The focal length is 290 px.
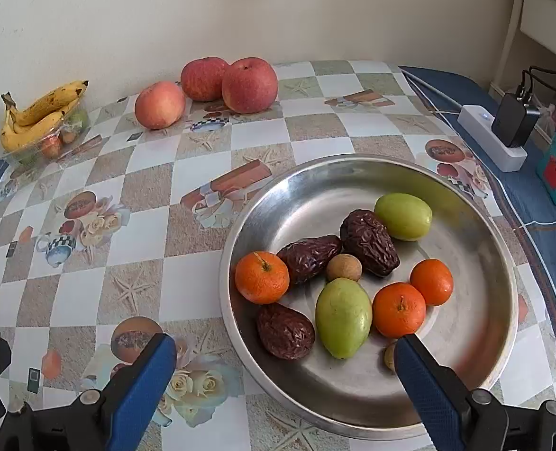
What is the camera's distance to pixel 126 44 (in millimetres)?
390

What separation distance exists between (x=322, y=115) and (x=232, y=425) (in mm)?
341

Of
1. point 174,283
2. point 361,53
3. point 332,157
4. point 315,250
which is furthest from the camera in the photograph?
point 361,53

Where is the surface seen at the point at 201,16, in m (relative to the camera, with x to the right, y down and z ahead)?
(-0.126, -0.353, 0.382)

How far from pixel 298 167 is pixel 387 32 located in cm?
39.2

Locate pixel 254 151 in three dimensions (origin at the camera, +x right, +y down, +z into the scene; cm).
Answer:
(-2.5, -8.0, 30.7)

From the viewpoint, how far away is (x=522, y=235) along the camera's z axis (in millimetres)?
225

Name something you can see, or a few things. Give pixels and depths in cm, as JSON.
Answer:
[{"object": "steel plate", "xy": [465, 358], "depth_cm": 16.6}]

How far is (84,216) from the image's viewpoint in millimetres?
287

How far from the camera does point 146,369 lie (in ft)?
0.261

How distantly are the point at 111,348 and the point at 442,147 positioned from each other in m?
0.396

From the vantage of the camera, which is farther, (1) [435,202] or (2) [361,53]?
(2) [361,53]

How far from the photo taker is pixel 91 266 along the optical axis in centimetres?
24.8

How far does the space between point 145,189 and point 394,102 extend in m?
0.355

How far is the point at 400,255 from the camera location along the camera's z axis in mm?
231

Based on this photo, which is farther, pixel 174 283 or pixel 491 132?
pixel 491 132

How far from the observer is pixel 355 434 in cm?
12.7

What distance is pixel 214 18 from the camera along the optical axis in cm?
38.8
